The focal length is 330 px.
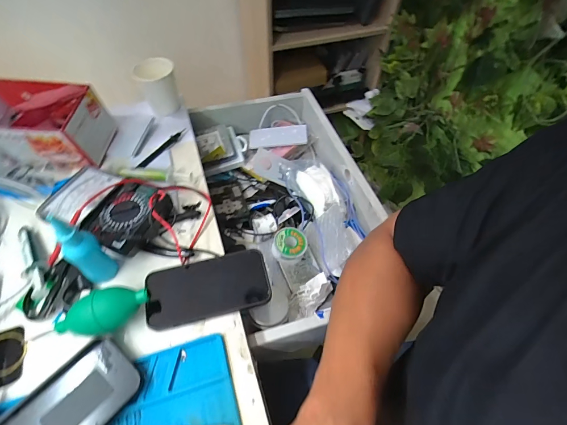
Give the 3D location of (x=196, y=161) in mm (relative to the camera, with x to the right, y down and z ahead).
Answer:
(-141, -83, 538)

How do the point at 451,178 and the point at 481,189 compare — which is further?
the point at 451,178

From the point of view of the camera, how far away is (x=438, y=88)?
956 mm

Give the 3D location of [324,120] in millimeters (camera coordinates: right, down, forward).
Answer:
(80, -180, 648)

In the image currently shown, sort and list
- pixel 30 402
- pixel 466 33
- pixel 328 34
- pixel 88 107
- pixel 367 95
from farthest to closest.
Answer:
pixel 367 95
pixel 328 34
pixel 466 33
pixel 88 107
pixel 30 402

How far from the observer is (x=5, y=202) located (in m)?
0.505

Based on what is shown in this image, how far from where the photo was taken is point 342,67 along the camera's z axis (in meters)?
1.149

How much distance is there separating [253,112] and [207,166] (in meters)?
0.160

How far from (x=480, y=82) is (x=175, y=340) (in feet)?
2.529

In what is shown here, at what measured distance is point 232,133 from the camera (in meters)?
0.693

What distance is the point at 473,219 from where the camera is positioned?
290 mm

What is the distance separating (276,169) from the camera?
61.5 cm

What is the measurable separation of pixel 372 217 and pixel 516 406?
0.359 metres

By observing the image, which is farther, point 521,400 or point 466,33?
point 466,33

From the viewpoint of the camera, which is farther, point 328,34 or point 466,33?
point 328,34

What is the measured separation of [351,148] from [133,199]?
1047mm

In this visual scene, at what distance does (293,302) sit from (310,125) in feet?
1.233

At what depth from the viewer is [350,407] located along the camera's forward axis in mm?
274

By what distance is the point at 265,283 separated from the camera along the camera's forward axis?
16.10 inches

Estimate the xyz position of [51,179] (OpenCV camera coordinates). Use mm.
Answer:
(-358, -51, 511)

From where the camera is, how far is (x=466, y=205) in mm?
302

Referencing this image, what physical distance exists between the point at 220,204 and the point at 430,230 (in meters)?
0.370

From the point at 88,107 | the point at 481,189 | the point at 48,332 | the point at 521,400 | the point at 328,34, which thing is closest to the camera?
the point at 521,400
